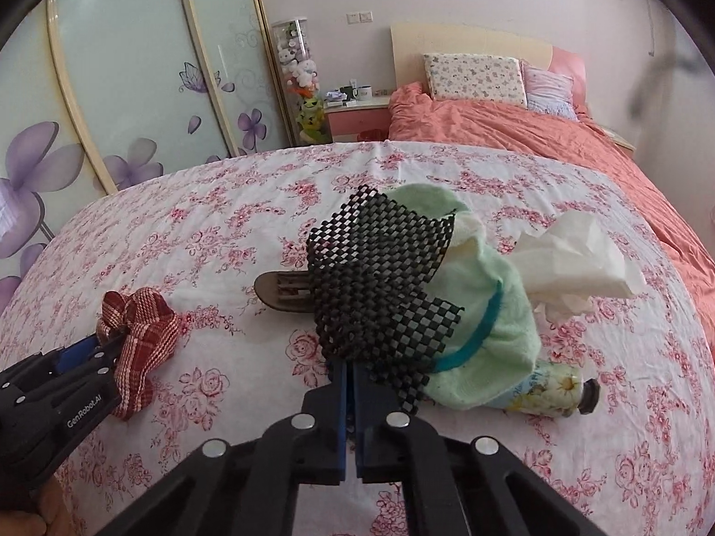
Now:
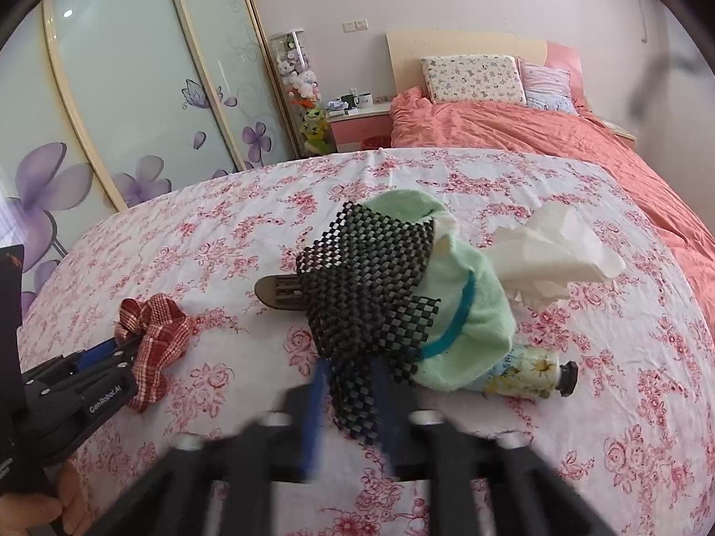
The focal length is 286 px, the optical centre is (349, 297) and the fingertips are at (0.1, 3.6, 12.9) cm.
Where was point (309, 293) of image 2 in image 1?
[321, 287]
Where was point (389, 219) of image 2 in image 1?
[415, 215]
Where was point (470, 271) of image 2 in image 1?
[498, 281]
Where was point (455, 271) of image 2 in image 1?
[482, 280]
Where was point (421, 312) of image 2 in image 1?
[441, 319]
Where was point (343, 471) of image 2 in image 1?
[356, 495]
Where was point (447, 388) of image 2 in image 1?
[464, 406]
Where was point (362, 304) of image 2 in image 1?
[379, 304]
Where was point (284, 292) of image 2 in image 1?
[287, 291]
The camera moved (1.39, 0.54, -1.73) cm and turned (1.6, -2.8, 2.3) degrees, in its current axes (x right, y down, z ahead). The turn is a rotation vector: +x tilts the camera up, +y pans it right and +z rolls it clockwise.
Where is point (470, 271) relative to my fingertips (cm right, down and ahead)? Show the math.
Match in image 1: (498, 281)
Lens distortion: too large to triangulate
Depth by eye ~ 12.1 cm
Right of the camera ~ 5.5 cm
Down from the camera ~ -1.2 cm
From the fingertips = (right, down, depth) - fingertips = (5.5, -1.2, 12.1) - (0.1, 3.6, 12.9) = (5.4, -4.8, -0.8) cm
Between the fingers? no
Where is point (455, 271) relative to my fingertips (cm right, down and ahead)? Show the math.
Match in image 1: (482, 280)
Lens distortion: too large to triangulate
Depth by eye ~ 12.8 cm
Right of the camera ~ 5.0 cm
Down from the camera ~ -1.2 cm
From the fingertips = (right, down, depth) - fingertips = (5.0, -1.2, 12.8) - (0.1, 3.6, 12.9) = (4.9, -4.8, -0.1) cm
Between the fingers? no
